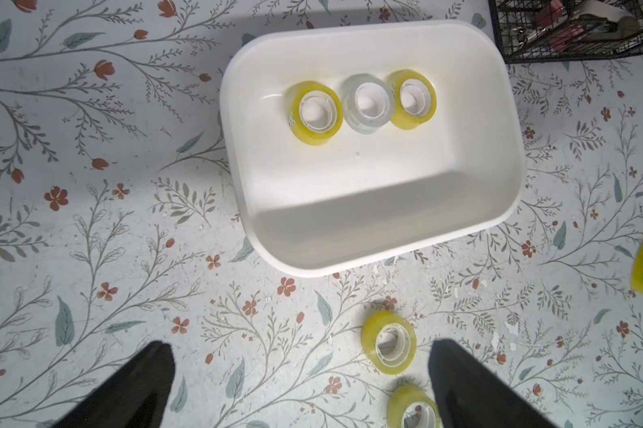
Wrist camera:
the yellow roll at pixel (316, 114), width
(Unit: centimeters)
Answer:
Roughly 5.0 cm
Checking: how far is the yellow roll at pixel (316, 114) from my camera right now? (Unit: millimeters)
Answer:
Roughly 261 mm
